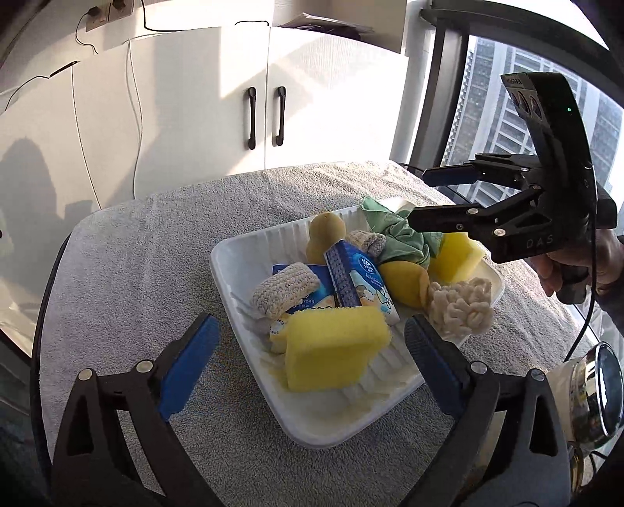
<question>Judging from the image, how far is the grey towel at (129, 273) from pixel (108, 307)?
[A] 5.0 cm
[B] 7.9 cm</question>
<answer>A</answer>
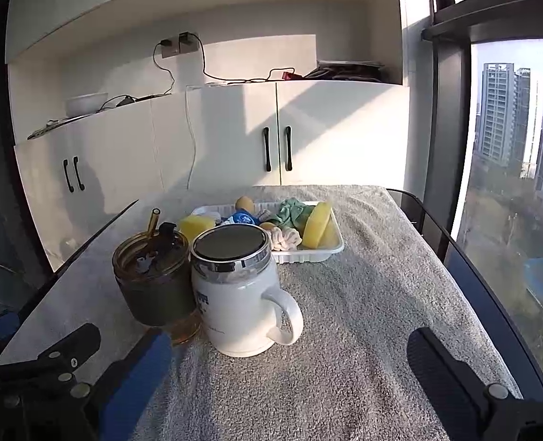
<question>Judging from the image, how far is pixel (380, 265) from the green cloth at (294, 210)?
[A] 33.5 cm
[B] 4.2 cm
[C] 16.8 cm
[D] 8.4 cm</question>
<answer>C</answer>
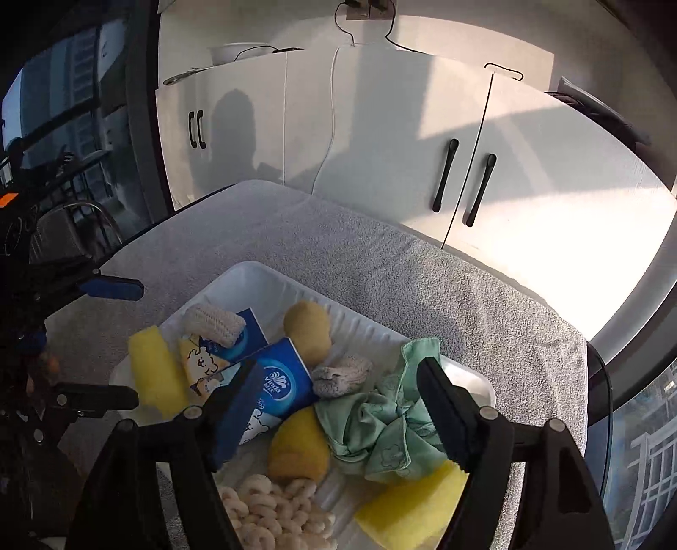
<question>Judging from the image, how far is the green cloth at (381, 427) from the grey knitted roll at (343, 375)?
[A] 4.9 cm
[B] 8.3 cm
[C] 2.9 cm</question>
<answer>A</answer>
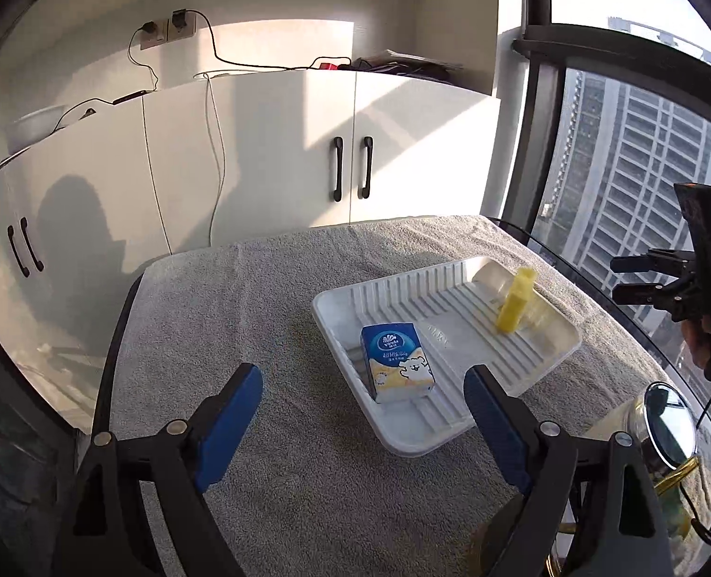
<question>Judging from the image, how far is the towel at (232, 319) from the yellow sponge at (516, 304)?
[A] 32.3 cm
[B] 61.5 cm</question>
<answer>A</answer>
